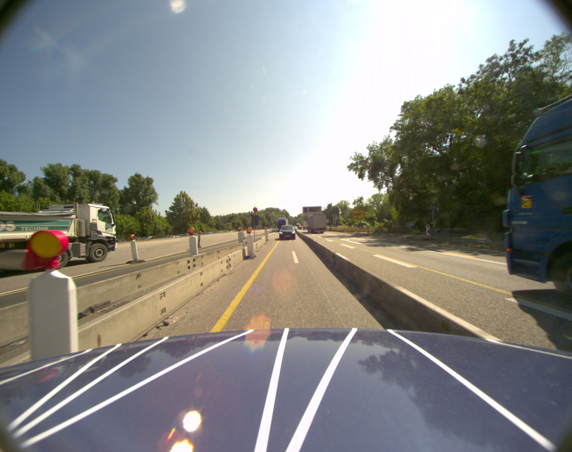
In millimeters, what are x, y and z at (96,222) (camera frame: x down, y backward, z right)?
(-343, -11320, -10721)

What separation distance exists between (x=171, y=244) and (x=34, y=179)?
5606 cm

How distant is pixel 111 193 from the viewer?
62.9m

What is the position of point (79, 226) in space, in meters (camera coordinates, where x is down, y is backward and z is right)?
(-0.08, -10.50, -10.86)

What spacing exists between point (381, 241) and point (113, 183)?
79.8 m

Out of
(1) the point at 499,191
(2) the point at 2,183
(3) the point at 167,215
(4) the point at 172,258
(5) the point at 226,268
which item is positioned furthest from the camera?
(2) the point at 2,183

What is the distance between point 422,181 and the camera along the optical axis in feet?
82.3

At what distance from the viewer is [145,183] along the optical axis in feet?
244

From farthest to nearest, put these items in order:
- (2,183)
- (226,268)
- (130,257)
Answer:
(2,183)
(130,257)
(226,268)

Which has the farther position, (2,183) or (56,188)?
(2,183)

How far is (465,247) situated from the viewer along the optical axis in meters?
12.0

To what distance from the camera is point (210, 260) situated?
8.57 metres

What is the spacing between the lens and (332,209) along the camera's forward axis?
60.5 metres

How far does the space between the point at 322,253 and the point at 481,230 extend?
15.6 meters

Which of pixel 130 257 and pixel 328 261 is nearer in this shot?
pixel 328 261

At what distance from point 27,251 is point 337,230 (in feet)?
156

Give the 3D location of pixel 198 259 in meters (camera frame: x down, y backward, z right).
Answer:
(1.19, -7.59, -3.36)

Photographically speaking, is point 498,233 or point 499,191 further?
point 499,191

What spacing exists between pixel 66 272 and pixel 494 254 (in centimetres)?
2066

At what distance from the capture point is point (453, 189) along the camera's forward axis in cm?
2041

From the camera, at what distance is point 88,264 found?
11.0m

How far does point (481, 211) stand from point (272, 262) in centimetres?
2011

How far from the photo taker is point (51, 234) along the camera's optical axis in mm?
9329
